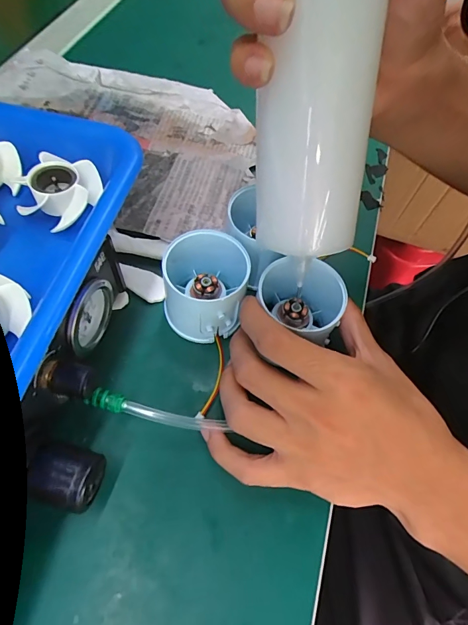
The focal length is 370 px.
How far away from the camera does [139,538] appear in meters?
0.193

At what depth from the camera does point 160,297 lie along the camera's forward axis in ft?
0.853

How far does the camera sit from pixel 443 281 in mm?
345

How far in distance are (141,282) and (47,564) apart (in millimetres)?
166

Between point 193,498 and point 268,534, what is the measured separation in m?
0.044

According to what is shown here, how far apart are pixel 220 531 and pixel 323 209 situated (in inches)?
6.84

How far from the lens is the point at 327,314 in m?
0.248

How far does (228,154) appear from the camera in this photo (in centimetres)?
33.5

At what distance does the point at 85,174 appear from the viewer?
202 mm

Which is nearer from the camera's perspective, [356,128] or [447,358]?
[356,128]

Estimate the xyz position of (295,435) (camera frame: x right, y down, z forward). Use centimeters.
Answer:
(3.1, 6.2, 19.0)

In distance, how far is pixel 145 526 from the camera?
19.5cm

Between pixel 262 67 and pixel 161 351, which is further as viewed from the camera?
pixel 161 351

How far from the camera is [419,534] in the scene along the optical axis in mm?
203

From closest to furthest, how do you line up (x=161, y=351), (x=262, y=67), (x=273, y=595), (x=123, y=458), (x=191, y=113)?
1. (x=262, y=67)
2. (x=273, y=595)
3. (x=123, y=458)
4. (x=161, y=351)
5. (x=191, y=113)

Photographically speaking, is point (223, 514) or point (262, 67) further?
point (223, 514)

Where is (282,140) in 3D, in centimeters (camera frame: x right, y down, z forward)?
(2.3, -8.0, 17.4)

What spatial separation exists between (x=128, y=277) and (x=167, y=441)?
0.113 meters

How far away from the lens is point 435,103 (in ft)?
0.652

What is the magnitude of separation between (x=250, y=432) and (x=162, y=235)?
0.522 feet

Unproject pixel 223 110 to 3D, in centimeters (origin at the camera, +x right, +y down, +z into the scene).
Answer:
(-1.0, -19.8, 36.7)

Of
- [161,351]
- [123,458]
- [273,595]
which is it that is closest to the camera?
[273,595]

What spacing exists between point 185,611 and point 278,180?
0.213m
